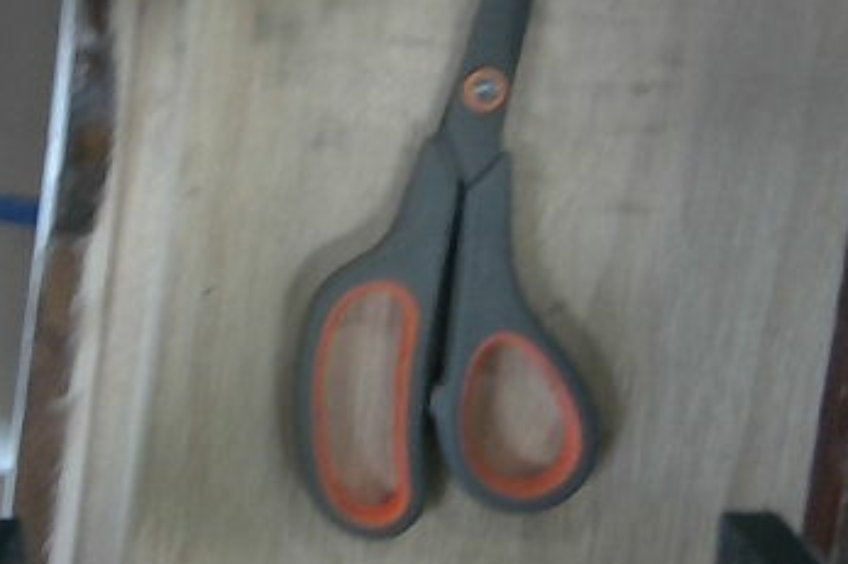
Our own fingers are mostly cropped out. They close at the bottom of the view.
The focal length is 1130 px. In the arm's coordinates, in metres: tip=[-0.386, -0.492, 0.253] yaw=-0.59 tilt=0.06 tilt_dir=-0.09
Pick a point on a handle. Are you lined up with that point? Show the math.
Handle: at (509, 401)
Where the gripper would land: (293, 314)
Gap right in the image: about 0.056 m
Gap up in the image: about -0.022 m
Image right, in the arm's axes = (cos(yaw), sin(yaw)) = (cos(-0.59), sin(-0.59)) = (0.831, -0.556)
Image up, in the arm's axes = (-sin(yaw), cos(yaw)) = (0.556, 0.831)
Move = gap right * image right + gap up * image up = 0.056 * (0.831, -0.556) + (-0.022) * (0.556, 0.831) = (0.034, -0.049) m
Target = tip + move = (-0.386, -0.492) + (0.034, -0.049) = (-0.352, -0.541) m
Length of the move = sqrt(0.034^2 + (-0.049)^2) = 0.060 m
Lined up (within 0.02 m)? 0.060 >= 0.02, so no
